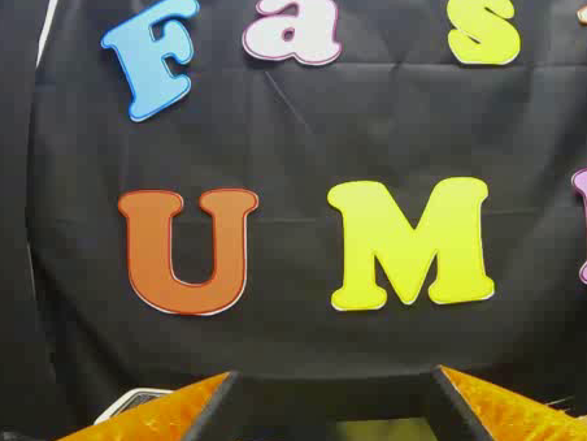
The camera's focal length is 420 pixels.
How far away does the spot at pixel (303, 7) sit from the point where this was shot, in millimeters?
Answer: Approximately 800 mm.
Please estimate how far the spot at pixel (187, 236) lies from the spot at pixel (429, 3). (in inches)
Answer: Looks like 30.6 in.
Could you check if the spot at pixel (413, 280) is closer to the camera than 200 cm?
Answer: yes
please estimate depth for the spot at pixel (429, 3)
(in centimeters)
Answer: It's roughly 76.9 cm from the lens.
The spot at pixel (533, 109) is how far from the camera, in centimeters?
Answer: Somewhere near 74.1 cm.
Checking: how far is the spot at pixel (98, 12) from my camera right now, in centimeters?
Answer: Estimated at 84.6 cm.
